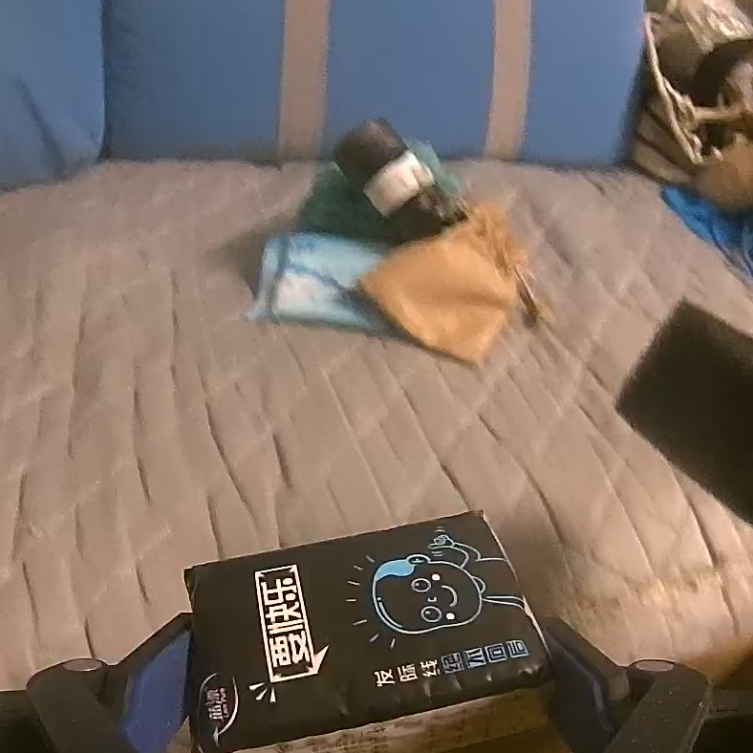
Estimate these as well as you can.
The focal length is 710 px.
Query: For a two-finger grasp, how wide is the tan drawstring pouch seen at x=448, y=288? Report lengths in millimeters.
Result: about 82 millimeters
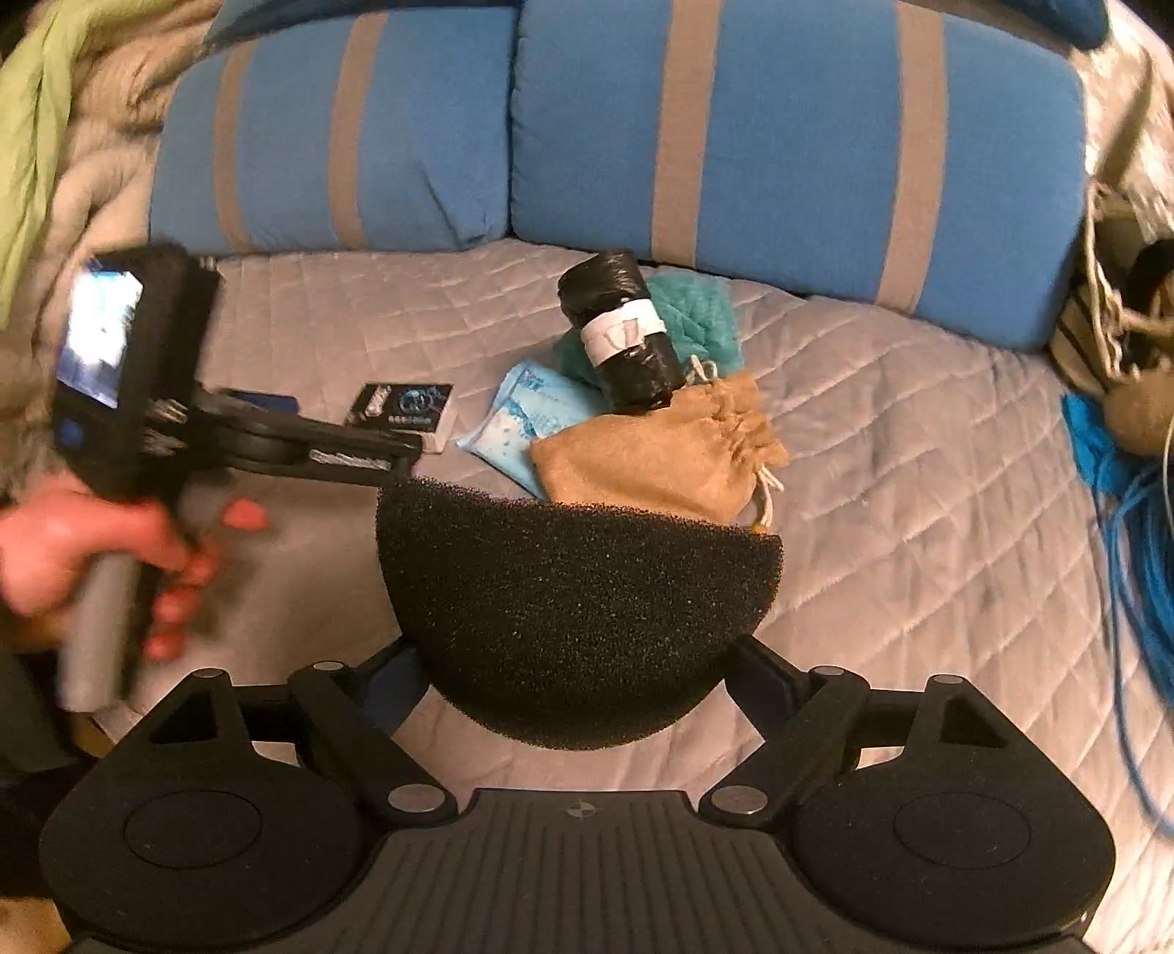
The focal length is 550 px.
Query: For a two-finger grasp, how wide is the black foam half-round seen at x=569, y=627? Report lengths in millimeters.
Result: about 84 millimeters
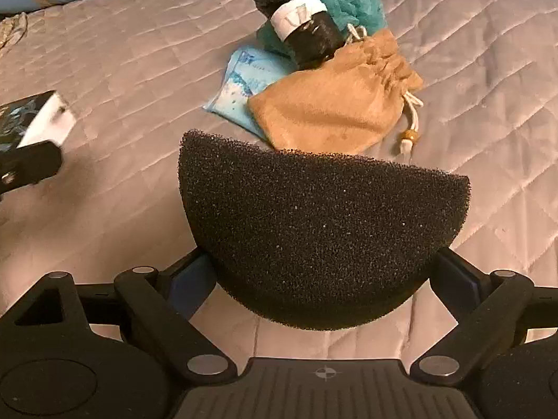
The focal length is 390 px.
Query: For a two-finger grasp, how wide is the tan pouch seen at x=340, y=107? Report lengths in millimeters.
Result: about 72 millimeters
